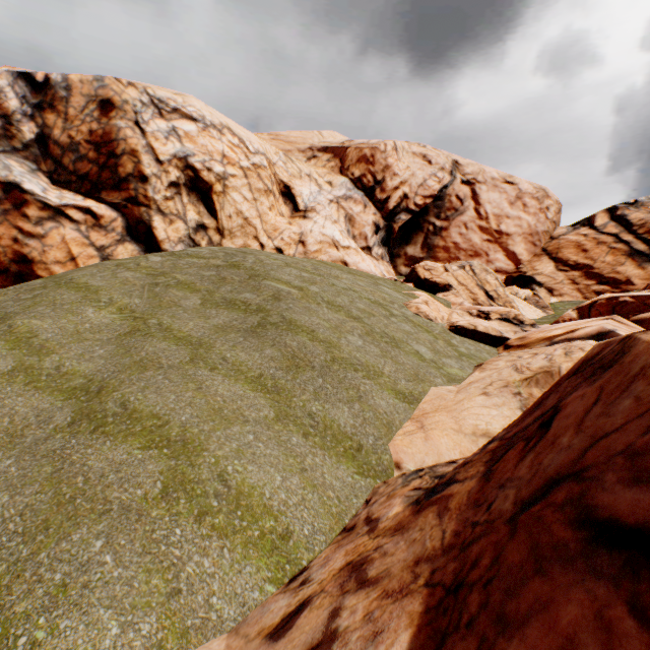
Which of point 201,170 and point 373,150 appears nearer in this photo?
point 201,170

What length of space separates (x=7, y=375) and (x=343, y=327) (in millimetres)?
9947

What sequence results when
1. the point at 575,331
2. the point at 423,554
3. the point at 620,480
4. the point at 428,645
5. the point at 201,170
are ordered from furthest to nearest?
1. the point at 201,170
2. the point at 575,331
3. the point at 423,554
4. the point at 428,645
5. the point at 620,480

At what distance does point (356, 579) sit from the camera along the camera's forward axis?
3.50 metres

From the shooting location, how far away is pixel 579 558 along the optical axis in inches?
68.2

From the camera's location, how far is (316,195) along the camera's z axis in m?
31.2

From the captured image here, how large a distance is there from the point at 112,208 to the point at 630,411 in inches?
885

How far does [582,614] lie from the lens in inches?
60.2

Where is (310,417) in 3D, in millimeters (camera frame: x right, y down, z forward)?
(-377, 2381, 8328)

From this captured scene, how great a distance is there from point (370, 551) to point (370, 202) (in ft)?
112

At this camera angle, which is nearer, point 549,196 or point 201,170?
point 201,170

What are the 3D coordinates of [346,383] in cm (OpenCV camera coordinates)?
(65, 173, 960)

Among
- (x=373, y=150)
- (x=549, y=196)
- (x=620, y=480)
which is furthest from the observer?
(x=549, y=196)

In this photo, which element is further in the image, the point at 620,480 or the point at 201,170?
the point at 201,170

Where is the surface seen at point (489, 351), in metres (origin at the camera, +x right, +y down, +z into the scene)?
(7.91, 1.30, 15.68)

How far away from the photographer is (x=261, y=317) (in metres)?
12.4

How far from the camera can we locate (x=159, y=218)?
19484 millimetres

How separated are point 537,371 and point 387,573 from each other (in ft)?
27.0

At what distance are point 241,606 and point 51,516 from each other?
3.06 metres

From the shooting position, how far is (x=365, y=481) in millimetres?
7102

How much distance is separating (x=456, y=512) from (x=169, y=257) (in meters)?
19.0

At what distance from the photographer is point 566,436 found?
9.20 ft

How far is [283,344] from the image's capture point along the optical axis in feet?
35.1
